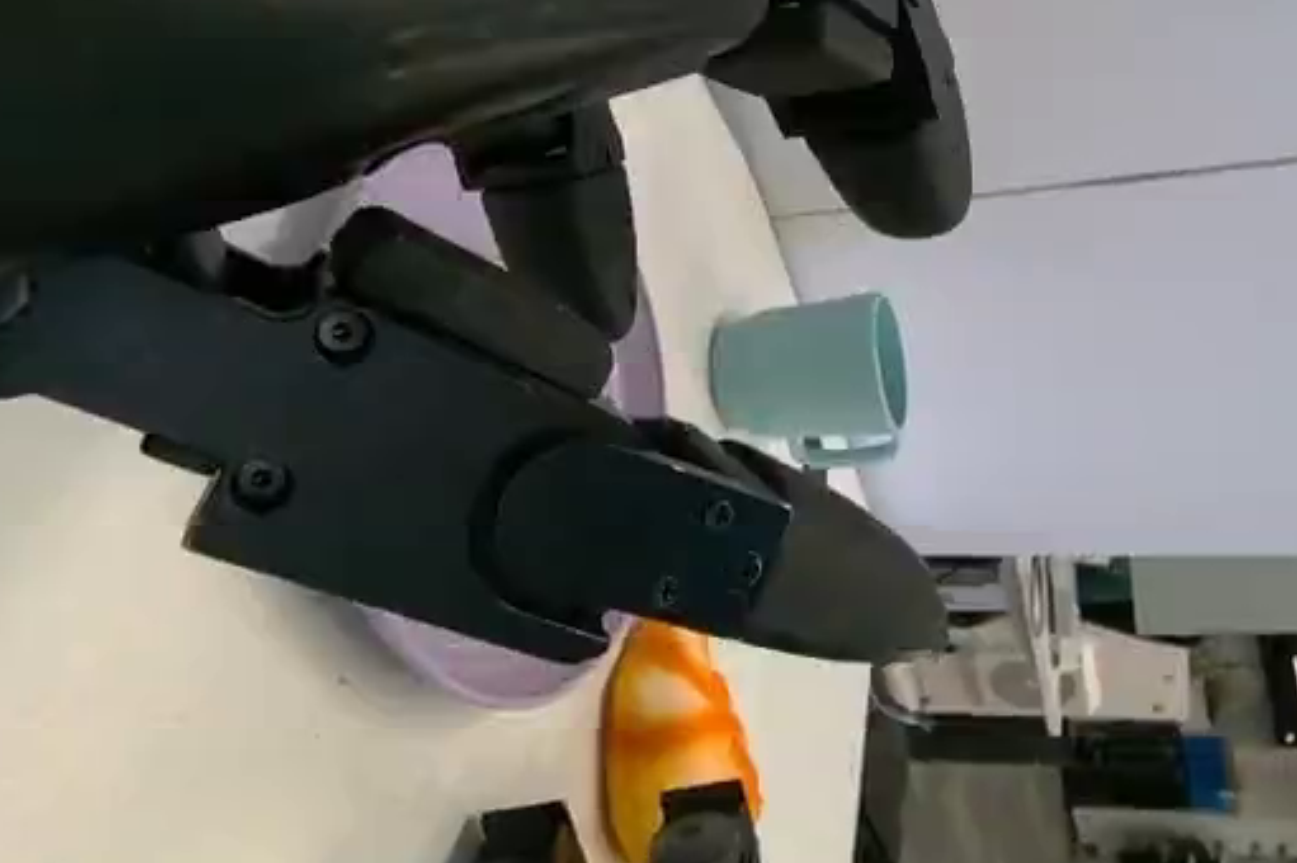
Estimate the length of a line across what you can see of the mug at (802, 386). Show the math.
Real size ≈ 11.7 cm
Edge pixels: (715, 398), (904, 374)
Apparent size = √((904 - 715)² + (398 - 374)²) = 191 px
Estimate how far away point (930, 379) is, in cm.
77.4
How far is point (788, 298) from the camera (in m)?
0.729
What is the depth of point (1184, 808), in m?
3.838
